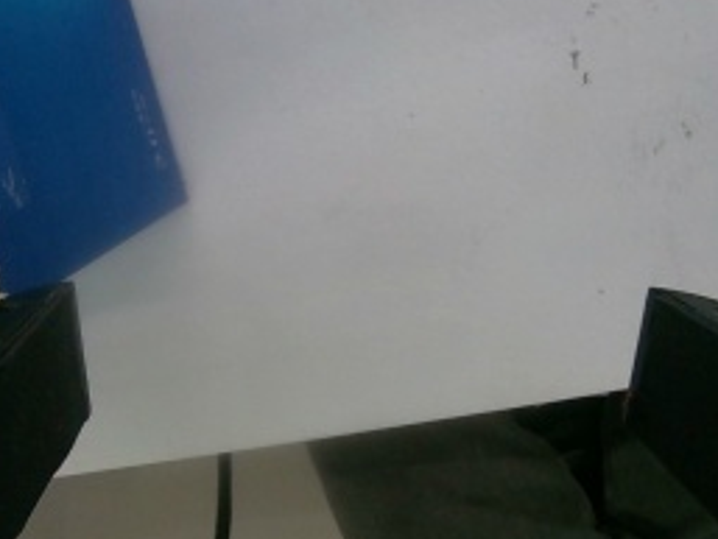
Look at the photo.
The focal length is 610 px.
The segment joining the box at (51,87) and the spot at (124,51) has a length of 7.6 cm.
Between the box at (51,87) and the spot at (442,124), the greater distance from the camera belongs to the spot at (442,124).
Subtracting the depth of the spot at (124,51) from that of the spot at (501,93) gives 4.4 cm.
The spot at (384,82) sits 27.3 cm from the camera.
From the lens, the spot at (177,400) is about 30.6 cm away.
